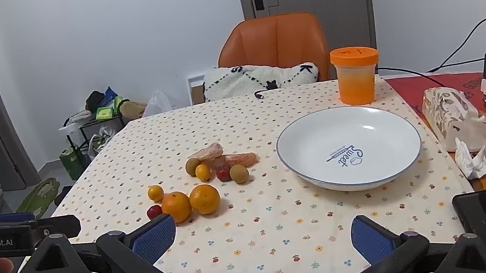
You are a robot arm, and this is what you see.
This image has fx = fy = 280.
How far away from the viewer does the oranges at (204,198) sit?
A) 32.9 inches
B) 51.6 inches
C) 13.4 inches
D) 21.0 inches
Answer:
C
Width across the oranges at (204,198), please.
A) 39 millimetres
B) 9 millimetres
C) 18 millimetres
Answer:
A
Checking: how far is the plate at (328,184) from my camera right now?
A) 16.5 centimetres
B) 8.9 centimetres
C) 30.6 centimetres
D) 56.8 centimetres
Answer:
C
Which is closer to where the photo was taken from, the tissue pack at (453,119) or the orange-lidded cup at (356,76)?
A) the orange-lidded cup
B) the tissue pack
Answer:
B
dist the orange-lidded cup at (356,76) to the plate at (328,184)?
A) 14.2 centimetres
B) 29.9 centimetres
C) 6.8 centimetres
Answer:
B
